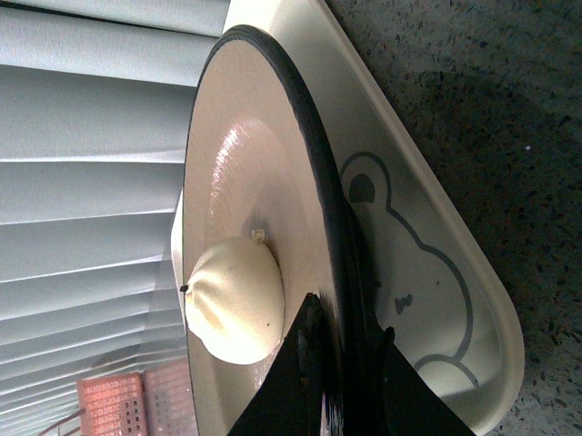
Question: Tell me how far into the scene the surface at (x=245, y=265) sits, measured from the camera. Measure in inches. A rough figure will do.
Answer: Close to 6 inches.

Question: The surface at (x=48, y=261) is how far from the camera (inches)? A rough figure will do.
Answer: It's 21 inches away.

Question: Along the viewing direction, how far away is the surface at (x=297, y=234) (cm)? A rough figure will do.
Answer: It's roughly 14 centimetres from the lens.

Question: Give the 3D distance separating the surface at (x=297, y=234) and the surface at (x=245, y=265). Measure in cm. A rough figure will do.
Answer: roughly 3 centimetres

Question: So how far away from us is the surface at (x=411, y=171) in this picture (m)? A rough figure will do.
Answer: Roughly 0.12 metres from the viewpoint.

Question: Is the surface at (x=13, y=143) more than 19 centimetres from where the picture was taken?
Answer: Yes

